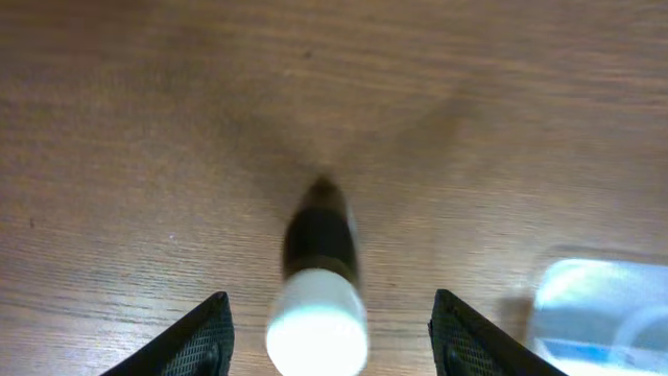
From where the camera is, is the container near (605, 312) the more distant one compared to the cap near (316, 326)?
yes
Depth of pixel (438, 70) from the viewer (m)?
~0.190 m
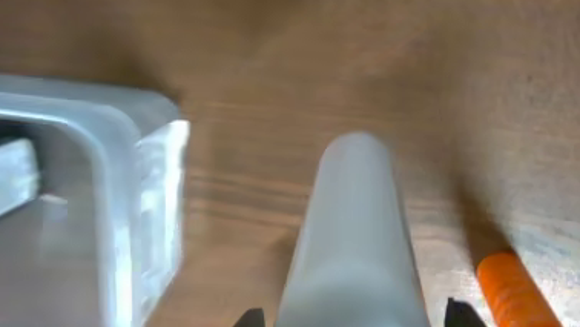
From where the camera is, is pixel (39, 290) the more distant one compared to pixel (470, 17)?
yes
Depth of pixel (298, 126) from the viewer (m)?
~0.274 m
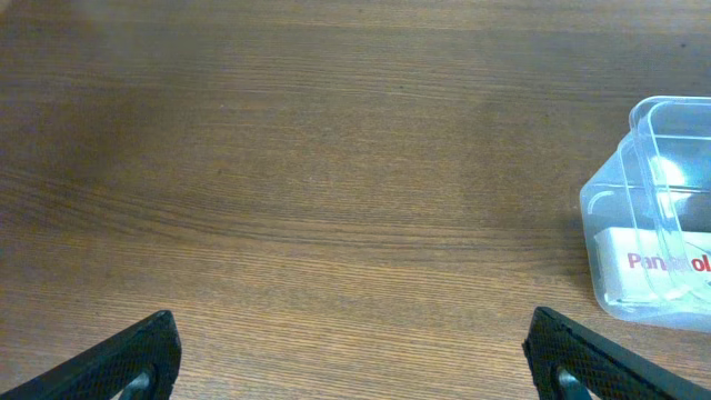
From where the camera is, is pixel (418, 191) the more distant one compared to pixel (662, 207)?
yes
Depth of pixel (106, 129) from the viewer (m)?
~0.374 m
